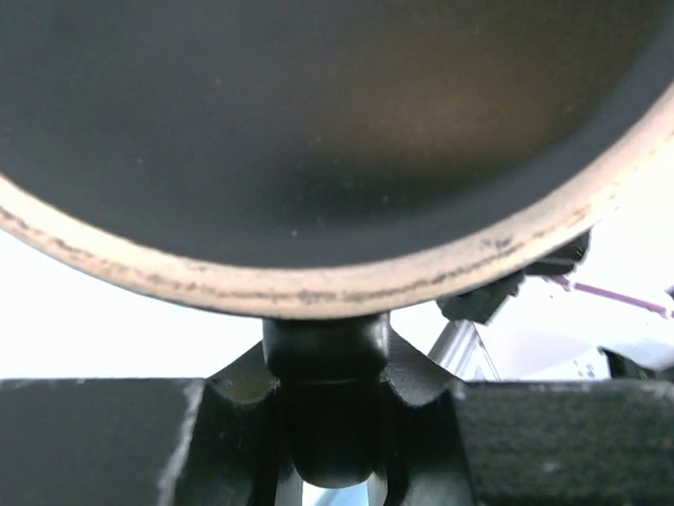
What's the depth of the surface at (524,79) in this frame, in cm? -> 6.3
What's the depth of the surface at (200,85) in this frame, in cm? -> 6.6
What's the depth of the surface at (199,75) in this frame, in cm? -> 6.6
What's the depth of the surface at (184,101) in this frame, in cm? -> 6.6
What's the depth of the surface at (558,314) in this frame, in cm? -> 40.2
